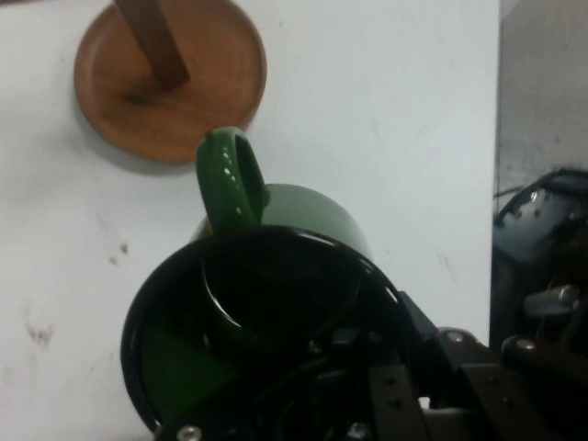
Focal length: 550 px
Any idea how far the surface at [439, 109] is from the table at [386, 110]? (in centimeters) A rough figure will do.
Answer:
4 cm
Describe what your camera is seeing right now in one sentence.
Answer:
Dark gripper parts are at the bottom of the view, by a green mug or cup with a black rim and another cup with a green handle, on a white table with a round wooden stand nearby.
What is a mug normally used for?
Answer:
A mug is normally used for drinking hot drinks such as coffee or tea.
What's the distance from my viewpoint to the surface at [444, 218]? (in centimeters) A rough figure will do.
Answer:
42 cm
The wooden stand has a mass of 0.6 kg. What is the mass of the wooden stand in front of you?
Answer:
The wooden stand has a mass of 0.6 kg.
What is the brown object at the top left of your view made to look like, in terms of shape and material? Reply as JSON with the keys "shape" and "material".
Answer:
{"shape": "round base with an upright post", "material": "wood"}
